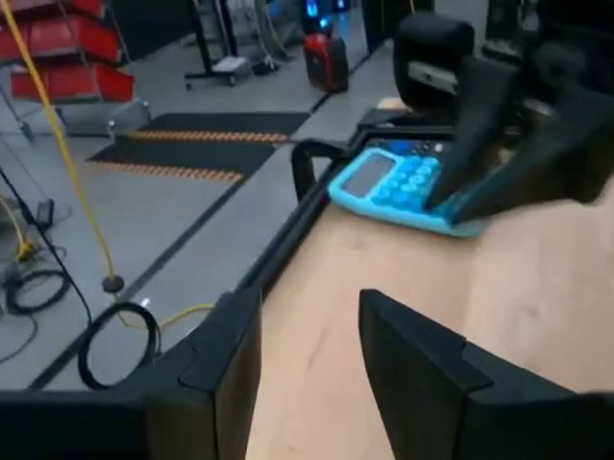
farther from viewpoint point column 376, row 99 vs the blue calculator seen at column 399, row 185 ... point column 376, row 99
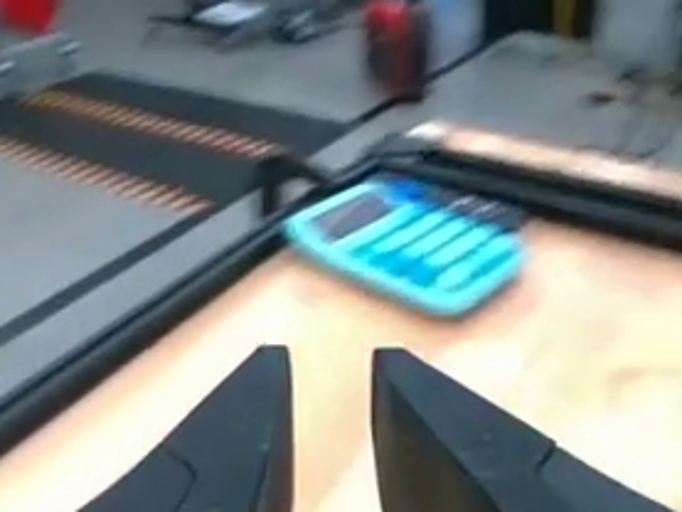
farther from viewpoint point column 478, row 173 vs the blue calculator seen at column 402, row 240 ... point column 478, row 173
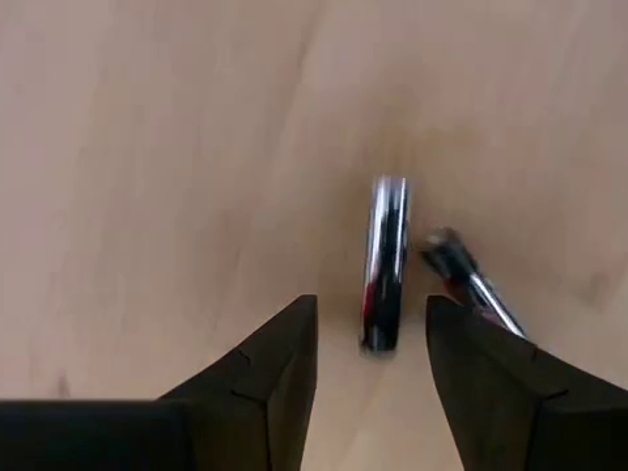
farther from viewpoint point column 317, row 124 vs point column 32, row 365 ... point column 32, row 365
